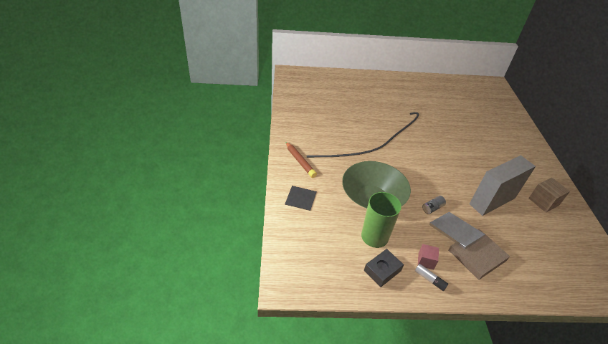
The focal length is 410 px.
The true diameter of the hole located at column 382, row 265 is 0.023 meters.
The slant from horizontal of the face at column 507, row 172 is 0 degrees.
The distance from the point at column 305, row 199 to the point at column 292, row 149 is 0.159 meters.
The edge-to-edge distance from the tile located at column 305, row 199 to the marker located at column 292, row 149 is 0.037 meters.
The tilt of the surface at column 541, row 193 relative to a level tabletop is 89 degrees.
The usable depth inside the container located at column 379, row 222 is 0.098 meters.
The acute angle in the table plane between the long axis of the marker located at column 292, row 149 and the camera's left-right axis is 59 degrees.
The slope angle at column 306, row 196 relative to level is 0 degrees.
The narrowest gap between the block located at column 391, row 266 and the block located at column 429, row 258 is 0.039 meters.
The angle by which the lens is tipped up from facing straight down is 45 degrees.
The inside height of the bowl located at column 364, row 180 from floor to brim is 0.040 meters.
